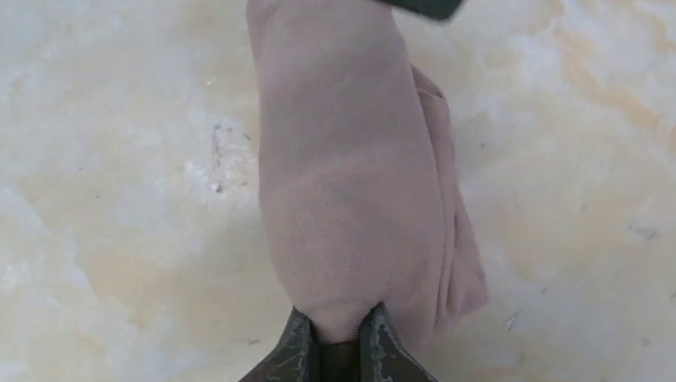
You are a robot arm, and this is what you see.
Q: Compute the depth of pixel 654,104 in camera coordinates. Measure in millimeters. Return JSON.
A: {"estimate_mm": 182}
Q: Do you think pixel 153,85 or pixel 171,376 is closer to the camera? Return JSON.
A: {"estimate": "pixel 171,376"}
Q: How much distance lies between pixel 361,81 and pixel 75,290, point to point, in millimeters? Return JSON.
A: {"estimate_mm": 104}
